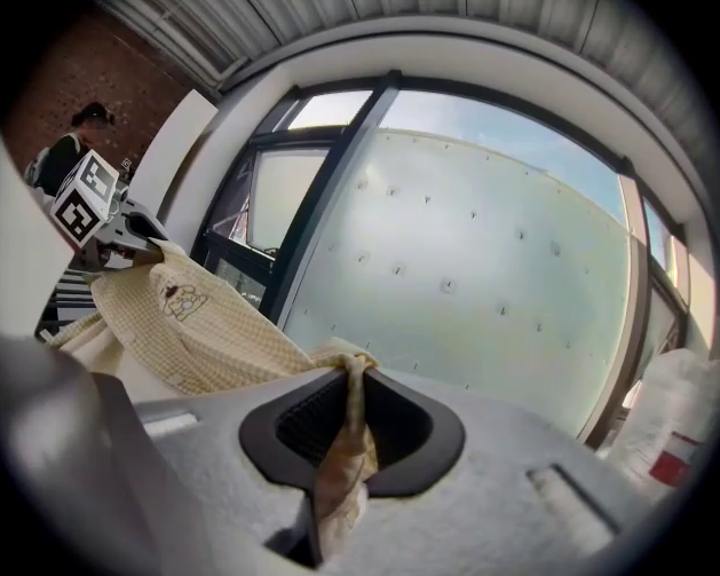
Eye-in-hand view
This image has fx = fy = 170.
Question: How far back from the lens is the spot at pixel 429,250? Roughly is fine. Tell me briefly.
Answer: Estimated at 0.62 metres.

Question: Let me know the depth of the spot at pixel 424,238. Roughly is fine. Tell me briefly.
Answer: I'd estimate 0.63 metres.

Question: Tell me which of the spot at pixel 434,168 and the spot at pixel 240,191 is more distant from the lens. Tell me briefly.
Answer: The spot at pixel 240,191 is further away.

